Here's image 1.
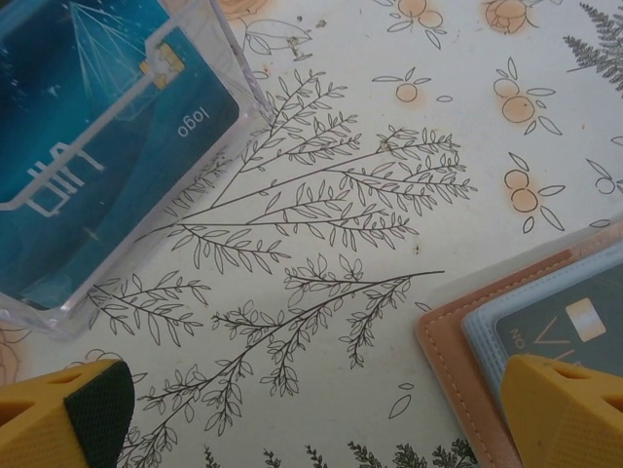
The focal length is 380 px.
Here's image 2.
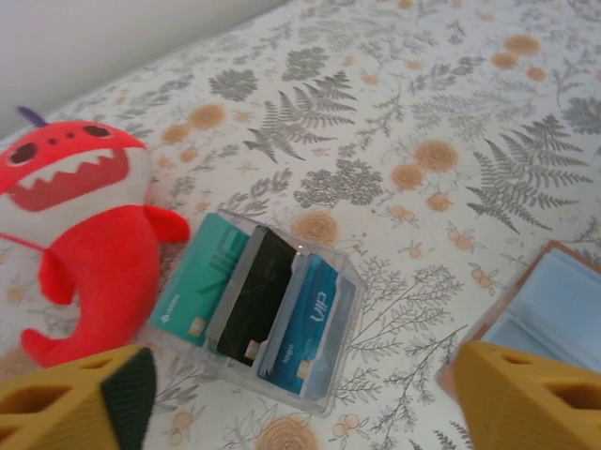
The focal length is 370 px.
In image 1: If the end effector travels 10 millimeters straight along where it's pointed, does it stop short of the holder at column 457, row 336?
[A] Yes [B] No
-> [A] Yes
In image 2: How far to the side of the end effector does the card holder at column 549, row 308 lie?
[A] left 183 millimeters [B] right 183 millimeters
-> [B] right 183 millimeters
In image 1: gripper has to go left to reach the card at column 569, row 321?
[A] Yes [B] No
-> [B] No
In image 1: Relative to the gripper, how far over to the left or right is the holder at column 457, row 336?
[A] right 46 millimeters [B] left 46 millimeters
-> [A] right 46 millimeters
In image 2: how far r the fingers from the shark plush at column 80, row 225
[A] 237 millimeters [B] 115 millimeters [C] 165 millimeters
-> [A] 237 millimeters
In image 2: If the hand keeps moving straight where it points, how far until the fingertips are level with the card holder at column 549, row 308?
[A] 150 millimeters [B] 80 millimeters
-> [A] 150 millimeters
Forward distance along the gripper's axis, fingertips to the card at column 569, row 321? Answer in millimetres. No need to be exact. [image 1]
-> 22 millimeters
